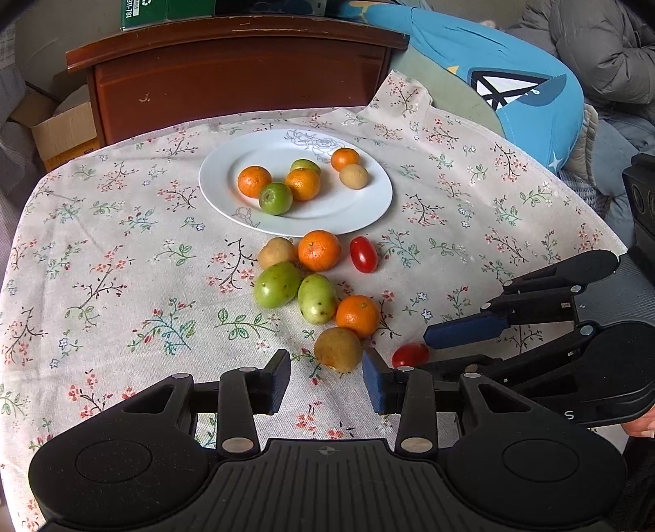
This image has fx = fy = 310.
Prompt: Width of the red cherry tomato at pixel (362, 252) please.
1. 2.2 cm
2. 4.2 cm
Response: 1

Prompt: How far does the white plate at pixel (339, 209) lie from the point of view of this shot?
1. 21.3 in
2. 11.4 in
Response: 2

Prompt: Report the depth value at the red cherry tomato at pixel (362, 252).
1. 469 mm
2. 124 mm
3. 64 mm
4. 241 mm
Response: 4

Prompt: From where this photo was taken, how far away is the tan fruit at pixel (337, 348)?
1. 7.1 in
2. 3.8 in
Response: 1

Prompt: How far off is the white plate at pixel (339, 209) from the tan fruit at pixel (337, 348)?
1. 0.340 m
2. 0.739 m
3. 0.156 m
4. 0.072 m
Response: 3

